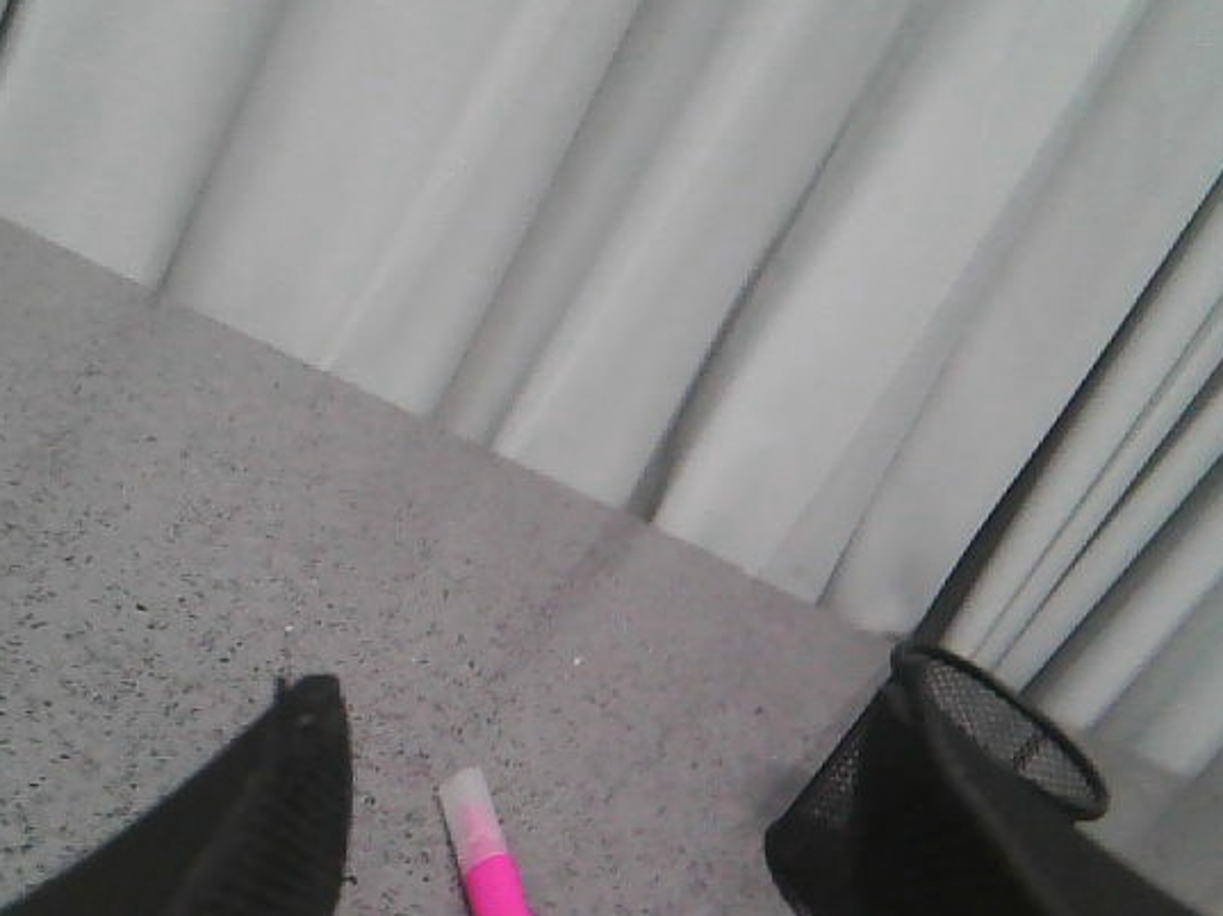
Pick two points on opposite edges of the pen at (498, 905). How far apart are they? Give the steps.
Real size: about 1.7 cm
Endpoints: (469, 915), (525, 897)
Size in pixels = sqrt((525 - 469)^2 + (915 - 897)^2) = 59 px
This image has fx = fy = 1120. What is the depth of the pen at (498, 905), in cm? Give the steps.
Depth = focal length * real size / size in pixels = 1120 * 1.7 / 59 = 32.3 cm
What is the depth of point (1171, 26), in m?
0.651
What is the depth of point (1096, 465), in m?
0.738
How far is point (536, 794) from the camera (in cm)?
39.5
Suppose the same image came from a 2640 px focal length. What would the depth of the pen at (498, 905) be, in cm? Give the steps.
Depth = focal length * real size / size in pixels = 2640 * 1.7 / 59 = 76.1 cm
